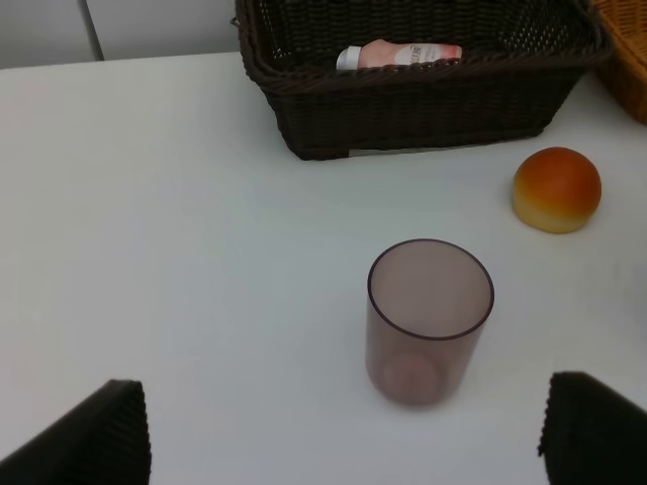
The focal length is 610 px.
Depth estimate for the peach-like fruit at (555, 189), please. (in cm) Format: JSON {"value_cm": 45.8}
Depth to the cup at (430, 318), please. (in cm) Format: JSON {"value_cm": 39.4}
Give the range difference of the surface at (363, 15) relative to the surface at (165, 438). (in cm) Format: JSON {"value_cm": 23.1}
